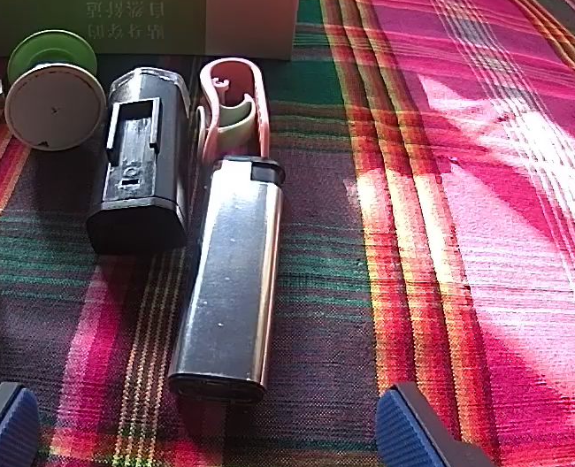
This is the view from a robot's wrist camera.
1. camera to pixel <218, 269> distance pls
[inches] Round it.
about 5 inches
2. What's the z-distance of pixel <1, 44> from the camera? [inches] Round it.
about 8 inches
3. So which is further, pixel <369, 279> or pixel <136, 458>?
pixel <369, 279>
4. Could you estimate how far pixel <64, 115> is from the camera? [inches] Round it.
about 7 inches
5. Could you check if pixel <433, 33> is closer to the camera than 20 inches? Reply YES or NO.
YES
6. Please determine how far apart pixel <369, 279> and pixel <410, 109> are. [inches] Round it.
about 4 inches
